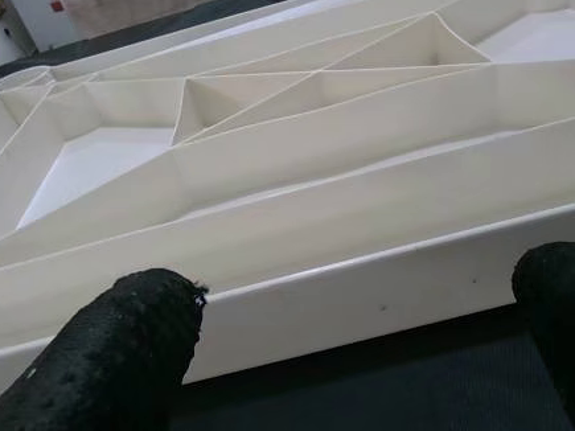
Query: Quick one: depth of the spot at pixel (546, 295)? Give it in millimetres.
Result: about 85 millimeters
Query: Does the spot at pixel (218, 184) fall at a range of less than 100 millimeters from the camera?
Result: no
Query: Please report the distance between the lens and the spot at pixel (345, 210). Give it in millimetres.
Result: about 171 millimeters
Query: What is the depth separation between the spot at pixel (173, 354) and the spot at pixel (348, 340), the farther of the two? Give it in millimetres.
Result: about 76 millimeters
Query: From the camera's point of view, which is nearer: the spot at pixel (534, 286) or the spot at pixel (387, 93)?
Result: the spot at pixel (534, 286)
